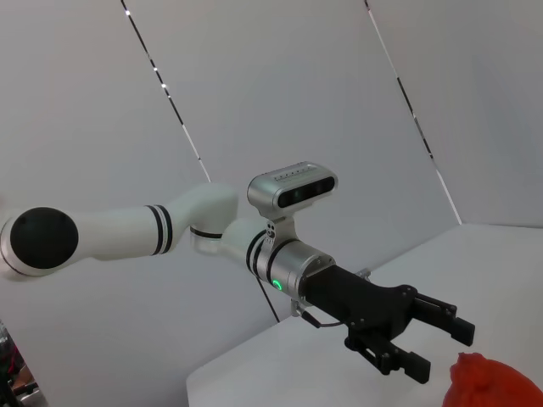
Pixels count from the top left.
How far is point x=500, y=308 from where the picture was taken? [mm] 633 millimeters
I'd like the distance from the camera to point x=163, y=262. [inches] 35.9 inches
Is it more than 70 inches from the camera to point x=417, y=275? no
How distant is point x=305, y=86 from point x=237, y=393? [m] 0.552 meters
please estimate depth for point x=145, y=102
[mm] 897 millimeters
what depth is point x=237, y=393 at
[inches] 29.0 inches
